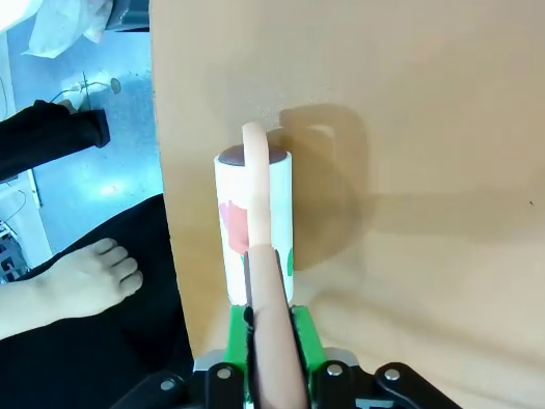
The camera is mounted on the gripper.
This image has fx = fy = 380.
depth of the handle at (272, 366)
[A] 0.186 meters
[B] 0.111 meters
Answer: [B]
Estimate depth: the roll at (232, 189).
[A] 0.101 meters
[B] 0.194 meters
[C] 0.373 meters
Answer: [B]
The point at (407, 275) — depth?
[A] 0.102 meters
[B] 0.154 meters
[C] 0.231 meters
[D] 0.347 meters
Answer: [C]
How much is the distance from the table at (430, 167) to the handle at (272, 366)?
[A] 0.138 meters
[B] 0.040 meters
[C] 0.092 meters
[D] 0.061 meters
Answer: [A]
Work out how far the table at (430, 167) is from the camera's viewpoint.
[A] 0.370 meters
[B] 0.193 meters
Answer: [B]
